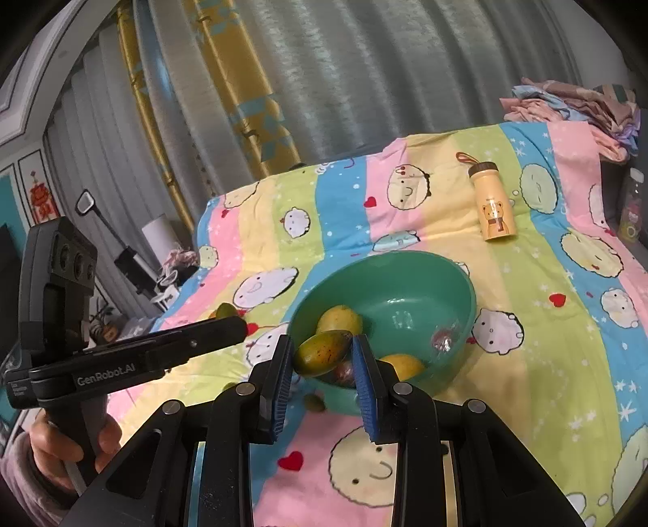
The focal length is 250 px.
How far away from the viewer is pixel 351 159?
1.761 ft

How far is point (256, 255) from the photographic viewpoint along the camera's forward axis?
2.207ft

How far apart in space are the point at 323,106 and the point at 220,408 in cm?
100.1

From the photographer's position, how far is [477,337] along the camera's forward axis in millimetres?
244

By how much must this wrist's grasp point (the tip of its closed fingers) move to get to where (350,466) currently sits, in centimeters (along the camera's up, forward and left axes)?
(-13.9, 5.3, -2.6)

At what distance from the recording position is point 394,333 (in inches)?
12.15

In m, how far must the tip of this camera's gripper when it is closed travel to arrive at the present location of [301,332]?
0.17

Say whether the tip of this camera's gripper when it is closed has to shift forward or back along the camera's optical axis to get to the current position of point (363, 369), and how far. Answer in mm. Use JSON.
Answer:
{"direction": "back", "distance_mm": 36}

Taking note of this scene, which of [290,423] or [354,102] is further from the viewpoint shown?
[354,102]

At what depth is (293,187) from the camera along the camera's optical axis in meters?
0.59

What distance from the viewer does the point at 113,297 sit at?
183.1 cm

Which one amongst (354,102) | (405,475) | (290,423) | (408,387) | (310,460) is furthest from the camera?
(354,102)

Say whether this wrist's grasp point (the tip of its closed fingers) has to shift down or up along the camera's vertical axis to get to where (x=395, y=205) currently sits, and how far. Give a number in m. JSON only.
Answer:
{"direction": "up", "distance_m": 0.180}

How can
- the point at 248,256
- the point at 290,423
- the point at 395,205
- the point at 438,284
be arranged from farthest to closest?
the point at 248,256 → the point at 395,205 → the point at 438,284 → the point at 290,423

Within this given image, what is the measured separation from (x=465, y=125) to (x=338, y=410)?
998mm

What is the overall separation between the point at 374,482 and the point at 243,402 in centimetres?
17.9

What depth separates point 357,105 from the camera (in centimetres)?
77.0

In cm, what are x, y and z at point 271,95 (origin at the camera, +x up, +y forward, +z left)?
(76.4, 83.1, 21.2)

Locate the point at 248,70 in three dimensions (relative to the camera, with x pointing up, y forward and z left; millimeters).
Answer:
(875, 753, 312)

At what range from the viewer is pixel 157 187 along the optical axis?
1.15 metres

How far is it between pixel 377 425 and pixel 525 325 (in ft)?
0.90

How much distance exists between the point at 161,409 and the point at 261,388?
0.04 m

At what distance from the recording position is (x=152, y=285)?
128.3cm

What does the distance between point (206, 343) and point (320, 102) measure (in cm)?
95.8

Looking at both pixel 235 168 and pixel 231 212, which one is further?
pixel 235 168

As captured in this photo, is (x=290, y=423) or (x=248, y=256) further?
(x=248, y=256)

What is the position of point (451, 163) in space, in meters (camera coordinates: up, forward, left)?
(0.232, 0.421, -0.264)
